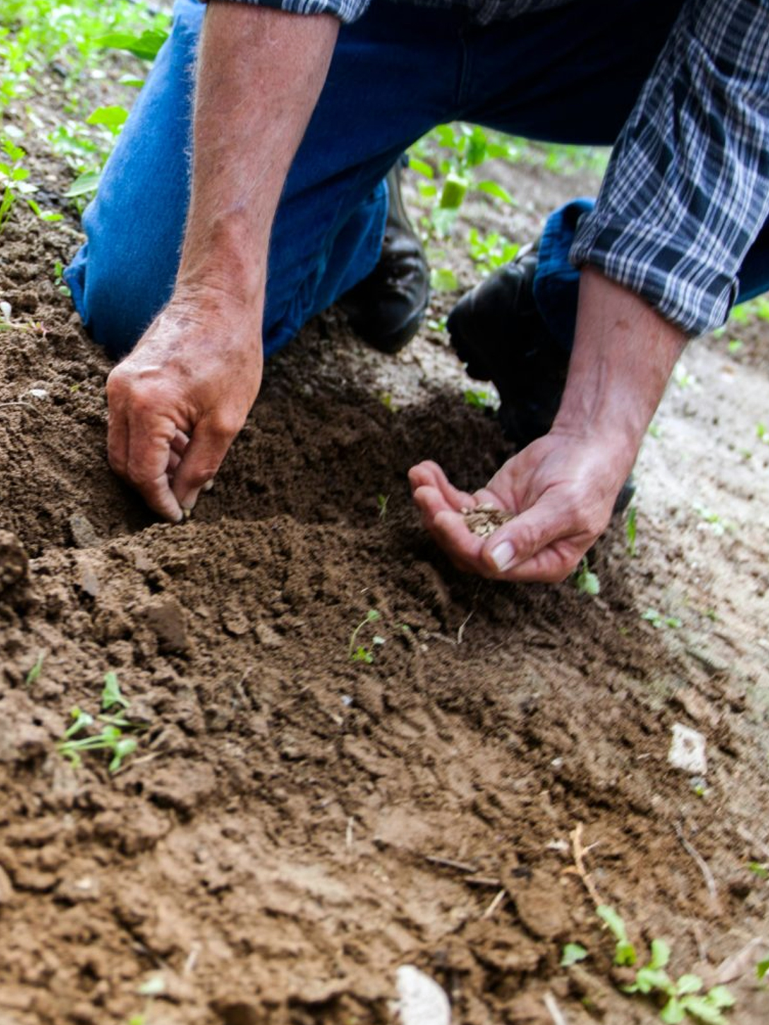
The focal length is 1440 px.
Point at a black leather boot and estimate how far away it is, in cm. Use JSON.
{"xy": [516, 353], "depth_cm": 127.0}
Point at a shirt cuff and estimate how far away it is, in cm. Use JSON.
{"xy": [655, 269], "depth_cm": 102.0}
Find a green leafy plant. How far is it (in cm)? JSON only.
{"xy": [456, 169], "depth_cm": 159.8}
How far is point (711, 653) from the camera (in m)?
1.093
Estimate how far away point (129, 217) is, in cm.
112.5
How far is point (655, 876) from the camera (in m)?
0.889
